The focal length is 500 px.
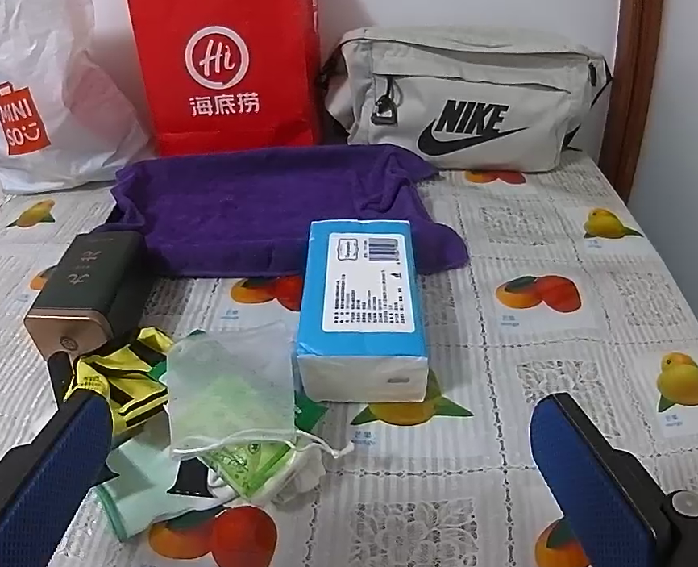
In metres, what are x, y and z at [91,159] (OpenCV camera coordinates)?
(-0.353, -0.167, 0.601)

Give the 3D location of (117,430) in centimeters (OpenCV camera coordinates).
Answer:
(-15.1, 9.9, 29.3)

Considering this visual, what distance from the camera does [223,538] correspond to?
27.9cm

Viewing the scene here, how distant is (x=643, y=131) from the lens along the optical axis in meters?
0.68

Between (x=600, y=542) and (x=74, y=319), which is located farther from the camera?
(x=74, y=319)

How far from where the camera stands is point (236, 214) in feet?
1.83

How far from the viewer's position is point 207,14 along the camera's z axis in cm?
52.9

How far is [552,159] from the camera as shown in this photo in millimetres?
629

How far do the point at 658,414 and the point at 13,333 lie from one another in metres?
0.59

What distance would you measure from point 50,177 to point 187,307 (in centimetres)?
35.5

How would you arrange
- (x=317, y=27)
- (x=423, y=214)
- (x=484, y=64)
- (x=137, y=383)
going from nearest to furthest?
(x=137, y=383)
(x=423, y=214)
(x=484, y=64)
(x=317, y=27)

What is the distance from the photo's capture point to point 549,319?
42.1cm

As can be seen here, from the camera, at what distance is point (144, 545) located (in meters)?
0.27

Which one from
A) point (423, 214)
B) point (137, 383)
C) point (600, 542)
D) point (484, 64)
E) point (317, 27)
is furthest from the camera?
point (317, 27)

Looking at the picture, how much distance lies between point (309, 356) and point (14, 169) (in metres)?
0.57

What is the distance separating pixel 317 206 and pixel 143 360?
28.1 centimetres

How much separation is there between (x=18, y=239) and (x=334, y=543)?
1.768 feet

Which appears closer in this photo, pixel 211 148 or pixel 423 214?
pixel 423 214

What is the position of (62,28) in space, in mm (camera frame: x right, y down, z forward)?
(-353, -312, 480)

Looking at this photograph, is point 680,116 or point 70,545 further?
point 680,116

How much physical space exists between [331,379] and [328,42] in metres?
0.53

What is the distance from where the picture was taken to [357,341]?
1.103ft

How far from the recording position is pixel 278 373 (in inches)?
12.30
